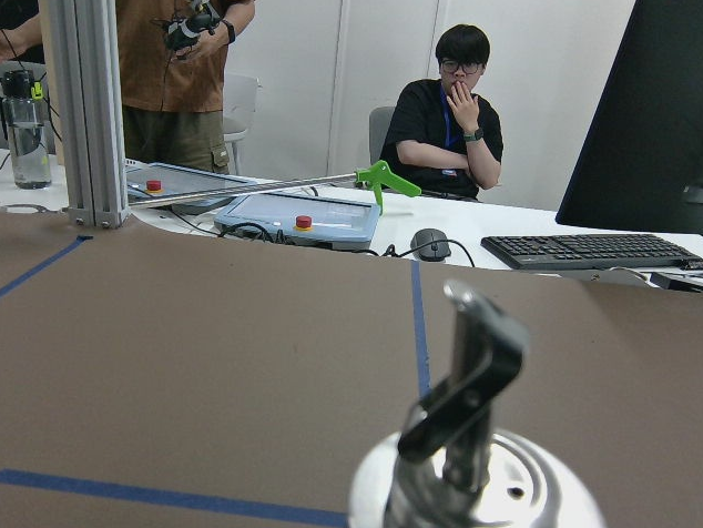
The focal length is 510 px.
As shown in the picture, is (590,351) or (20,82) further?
(20,82)

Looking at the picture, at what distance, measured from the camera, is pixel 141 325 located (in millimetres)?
455

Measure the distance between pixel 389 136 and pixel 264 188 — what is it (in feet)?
3.479

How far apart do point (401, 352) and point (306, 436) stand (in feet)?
0.450

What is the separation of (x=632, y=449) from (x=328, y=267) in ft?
1.169

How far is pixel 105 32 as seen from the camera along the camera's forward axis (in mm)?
551

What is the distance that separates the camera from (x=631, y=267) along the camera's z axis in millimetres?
999

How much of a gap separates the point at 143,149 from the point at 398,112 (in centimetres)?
95.0

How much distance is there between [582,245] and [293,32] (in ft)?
5.932

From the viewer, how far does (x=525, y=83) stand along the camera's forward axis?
2354 mm

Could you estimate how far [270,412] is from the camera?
1.210 ft

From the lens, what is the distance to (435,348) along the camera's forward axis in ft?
1.541

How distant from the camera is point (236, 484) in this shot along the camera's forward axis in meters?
0.307

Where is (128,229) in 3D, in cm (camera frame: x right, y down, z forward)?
(-27.7, -4.3, 63.7)

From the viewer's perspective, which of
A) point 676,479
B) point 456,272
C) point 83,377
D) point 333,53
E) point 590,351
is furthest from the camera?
point 333,53

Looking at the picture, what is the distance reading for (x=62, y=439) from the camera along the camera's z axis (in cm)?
32.5

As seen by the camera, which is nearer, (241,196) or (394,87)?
(241,196)

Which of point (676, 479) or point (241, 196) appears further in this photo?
point (241, 196)

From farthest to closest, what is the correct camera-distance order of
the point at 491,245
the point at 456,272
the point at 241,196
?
the point at 241,196
the point at 491,245
the point at 456,272

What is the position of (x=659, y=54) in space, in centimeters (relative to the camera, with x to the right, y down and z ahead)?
(38.4, -26.1, 63.5)

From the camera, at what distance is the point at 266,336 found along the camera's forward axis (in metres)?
0.459

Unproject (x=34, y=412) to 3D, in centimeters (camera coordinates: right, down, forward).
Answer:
(-21.3, 10.0, 34.5)

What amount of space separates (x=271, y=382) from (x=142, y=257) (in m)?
0.271
